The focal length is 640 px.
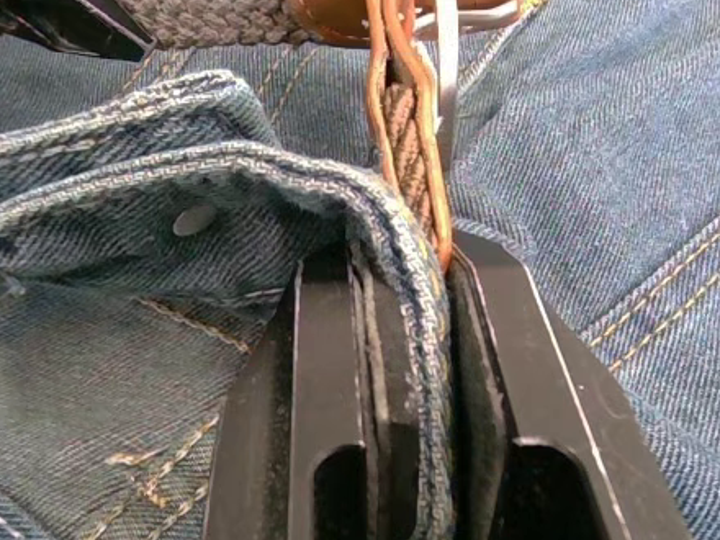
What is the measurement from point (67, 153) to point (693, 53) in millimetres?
159

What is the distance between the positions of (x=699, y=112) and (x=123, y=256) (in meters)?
0.14

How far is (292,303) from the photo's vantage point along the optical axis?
2.70 inches

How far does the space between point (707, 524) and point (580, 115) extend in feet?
0.31

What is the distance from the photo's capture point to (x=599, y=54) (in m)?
0.17

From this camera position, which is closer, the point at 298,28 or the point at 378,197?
the point at 378,197

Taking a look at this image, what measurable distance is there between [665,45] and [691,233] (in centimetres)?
6.7

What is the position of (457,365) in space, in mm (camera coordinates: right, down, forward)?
(10, 10, 68)

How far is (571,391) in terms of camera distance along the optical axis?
0.201ft

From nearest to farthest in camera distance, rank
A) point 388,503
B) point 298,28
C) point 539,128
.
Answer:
point 388,503 < point 298,28 < point 539,128

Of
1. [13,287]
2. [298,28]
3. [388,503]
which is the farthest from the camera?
[298,28]

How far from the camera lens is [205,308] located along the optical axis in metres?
0.11

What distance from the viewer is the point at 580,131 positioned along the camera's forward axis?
149 millimetres

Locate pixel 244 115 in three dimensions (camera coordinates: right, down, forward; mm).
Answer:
(-15, -19, 81)

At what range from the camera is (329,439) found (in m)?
0.06

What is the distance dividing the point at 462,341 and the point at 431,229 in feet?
0.05

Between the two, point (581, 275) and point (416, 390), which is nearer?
point (416, 390)

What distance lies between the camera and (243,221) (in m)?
0.09

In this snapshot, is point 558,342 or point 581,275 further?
point 581,275

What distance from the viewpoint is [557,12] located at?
0.18m

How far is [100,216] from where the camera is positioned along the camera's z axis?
8.2 cm

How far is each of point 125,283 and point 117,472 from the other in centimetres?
2.9

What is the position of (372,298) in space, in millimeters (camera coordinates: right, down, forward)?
(1, 3, 69)
